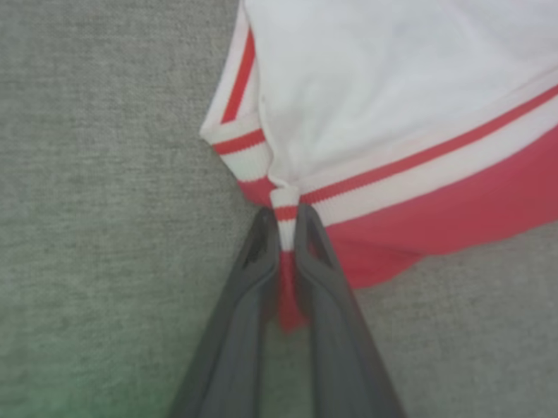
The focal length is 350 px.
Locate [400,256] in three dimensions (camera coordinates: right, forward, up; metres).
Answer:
(0.036, 0.102, -0.014)

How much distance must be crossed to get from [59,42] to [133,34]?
0.79 inches

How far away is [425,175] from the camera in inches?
4.08

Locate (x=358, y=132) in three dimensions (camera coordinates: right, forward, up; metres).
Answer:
(0.024, 0.103, 0.023)

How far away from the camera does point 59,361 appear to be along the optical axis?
86mm

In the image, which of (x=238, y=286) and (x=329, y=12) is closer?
(x=238, y=286)

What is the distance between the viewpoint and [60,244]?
0.292ft

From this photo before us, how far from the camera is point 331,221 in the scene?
99 millimetres

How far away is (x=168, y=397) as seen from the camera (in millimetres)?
89

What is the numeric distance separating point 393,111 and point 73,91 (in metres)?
0.092

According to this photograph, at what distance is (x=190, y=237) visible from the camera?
0.094 metres

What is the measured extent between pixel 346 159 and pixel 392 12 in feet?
0.180

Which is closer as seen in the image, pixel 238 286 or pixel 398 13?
pixel 238 286

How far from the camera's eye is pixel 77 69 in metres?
0.096

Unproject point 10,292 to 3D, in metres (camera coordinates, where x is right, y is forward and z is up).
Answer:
(-0.064, 0.086, -0.020)

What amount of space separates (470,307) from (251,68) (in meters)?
0.101

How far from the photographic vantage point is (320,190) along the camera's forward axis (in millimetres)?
100

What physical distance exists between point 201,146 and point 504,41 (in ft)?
0.376

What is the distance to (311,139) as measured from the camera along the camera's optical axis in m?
0.100

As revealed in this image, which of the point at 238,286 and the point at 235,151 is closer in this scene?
the point at 238,286
